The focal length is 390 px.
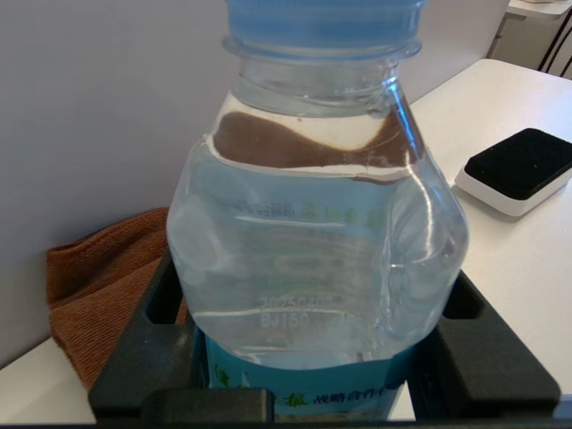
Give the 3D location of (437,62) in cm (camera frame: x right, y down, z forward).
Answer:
(19.6, -19.6, 50.6)

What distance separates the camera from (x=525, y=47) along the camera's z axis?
1.46 metres

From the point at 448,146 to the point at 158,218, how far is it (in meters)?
0.34

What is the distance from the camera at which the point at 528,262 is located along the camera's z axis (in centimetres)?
30.7

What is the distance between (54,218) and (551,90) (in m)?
0.65

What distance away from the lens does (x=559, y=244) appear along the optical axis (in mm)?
325

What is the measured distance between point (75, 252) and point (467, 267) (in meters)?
0.27

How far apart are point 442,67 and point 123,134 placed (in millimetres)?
475

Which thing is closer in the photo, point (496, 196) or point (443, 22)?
point (496, 196)

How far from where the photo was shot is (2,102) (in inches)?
5.70

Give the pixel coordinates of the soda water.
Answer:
[318, 238]

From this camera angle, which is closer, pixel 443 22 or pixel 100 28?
pixel 100 28

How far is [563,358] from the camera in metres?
0.24

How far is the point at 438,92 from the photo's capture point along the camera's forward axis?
21.34 inches

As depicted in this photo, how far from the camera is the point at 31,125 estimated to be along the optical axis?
15.7 centimetres

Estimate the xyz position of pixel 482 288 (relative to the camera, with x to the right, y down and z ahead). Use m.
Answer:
(0.141, 0.053, 0.280)

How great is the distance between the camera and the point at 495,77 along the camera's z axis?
59.1 centimetres

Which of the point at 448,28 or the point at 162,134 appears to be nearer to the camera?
the point at 162,134
